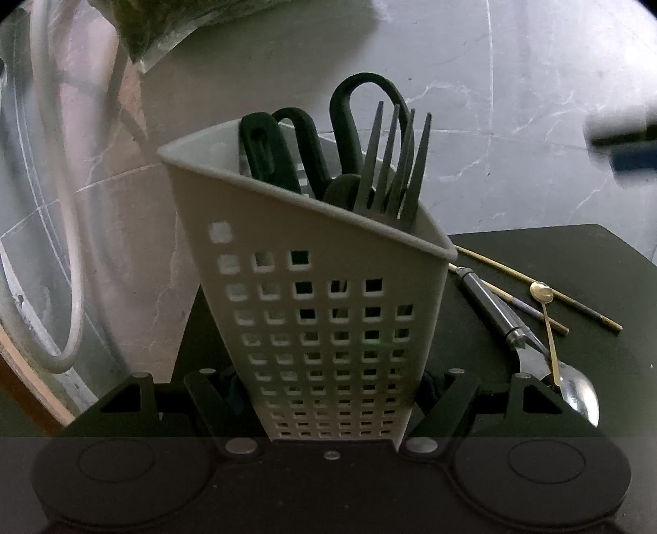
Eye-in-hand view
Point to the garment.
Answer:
I can't tell, because I don't see any garment.
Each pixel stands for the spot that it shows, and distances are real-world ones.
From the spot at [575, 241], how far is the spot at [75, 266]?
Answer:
As the crow flies, the spot at [575, 241] to the spot at [75, 266] is 0.688m.
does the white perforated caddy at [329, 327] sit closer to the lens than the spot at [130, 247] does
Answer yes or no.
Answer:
yes
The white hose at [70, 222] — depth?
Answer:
The white hose at [70, 222] has a depth from the camera of 0.252m.
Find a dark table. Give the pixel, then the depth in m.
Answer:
[554, 255], 0.333m
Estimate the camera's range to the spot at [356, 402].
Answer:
Relative to the camera, the spot at [356, 402] sits at a depth of 0.103m.
